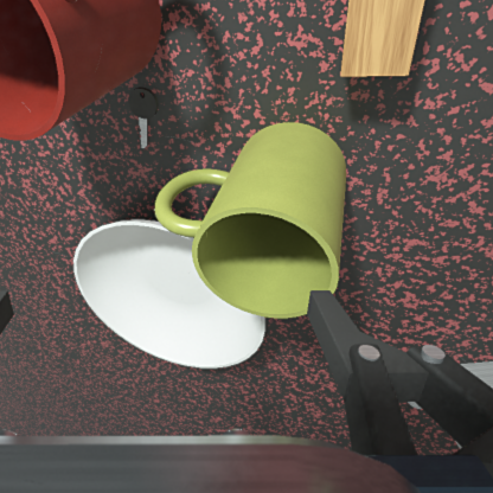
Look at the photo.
the key at [143, 109] from fingertips, gripper axes (centimeters): 2.5 to the left, 3.3 up, 17.6 forward
the block at [385, 5] left/right from fingers (centimeters): 9.4 to the right
the mug at [7, 37] horizontal side vs hand: left
end-effector offset to the point at [251, 389] (centimeters): 7.7 to the right, 28.9 down, 21.9 forward
lateral move to align with the mug at [267, 245] (centimeters): 5.9 to the right
